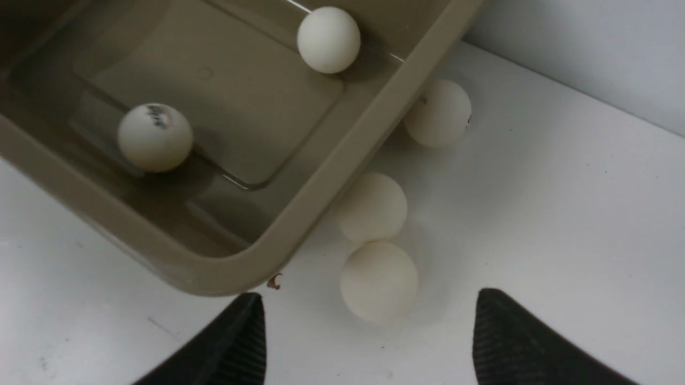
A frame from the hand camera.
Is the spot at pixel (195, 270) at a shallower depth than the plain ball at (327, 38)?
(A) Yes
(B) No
A
